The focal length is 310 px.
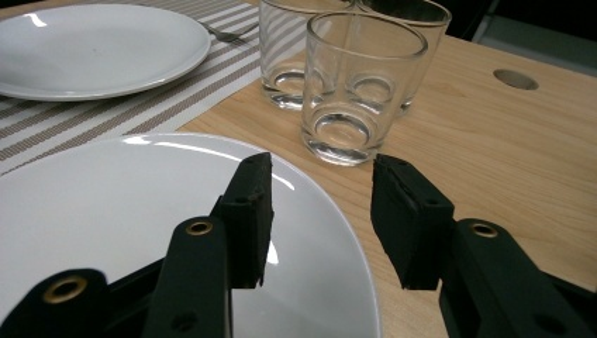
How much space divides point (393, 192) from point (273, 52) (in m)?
0.183

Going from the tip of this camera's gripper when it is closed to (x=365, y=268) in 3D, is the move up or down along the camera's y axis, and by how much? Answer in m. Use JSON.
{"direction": "down", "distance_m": 0.039}

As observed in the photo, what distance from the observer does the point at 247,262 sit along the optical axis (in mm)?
77

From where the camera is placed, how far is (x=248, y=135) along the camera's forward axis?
235 mm

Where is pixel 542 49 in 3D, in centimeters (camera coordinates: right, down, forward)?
(115.5, -56.1, 143.0)

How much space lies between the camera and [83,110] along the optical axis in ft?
0.782

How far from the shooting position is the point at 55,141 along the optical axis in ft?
0.690

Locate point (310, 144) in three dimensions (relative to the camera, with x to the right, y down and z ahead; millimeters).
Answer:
(9, -18, 222)

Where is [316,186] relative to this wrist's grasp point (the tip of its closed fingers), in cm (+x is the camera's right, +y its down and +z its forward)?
(0.1, 0.3, 5.8)

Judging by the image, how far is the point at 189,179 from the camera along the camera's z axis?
18.3 centimetres

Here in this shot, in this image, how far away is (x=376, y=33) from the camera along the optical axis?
215mm

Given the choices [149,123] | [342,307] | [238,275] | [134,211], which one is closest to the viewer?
[238,275]

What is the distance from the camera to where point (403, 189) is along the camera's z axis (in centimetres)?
8.4

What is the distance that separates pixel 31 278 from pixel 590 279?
291mm

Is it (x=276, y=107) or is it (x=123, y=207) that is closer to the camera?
(x=123, y=207)

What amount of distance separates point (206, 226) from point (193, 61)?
243 mm

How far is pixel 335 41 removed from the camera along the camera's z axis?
221 mm

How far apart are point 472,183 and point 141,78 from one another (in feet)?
0.929

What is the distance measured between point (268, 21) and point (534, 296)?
222mm

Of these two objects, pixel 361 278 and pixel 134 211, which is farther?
pixel 134 211

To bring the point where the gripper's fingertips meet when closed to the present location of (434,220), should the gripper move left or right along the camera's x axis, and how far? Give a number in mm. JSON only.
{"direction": "right", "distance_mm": 24}

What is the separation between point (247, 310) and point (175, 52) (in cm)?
26.5

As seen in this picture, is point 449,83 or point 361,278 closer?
point 361,278

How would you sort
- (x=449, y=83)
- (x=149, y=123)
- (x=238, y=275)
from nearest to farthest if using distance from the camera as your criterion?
1. (x=238, y=275)
2. (x=149, y=123)
3. (x=449, y=83)

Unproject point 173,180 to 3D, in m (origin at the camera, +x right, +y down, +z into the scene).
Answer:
(-0.073, 0.007, 0.181)

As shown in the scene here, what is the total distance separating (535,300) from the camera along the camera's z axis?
5.1 cm

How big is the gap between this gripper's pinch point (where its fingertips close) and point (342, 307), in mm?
58
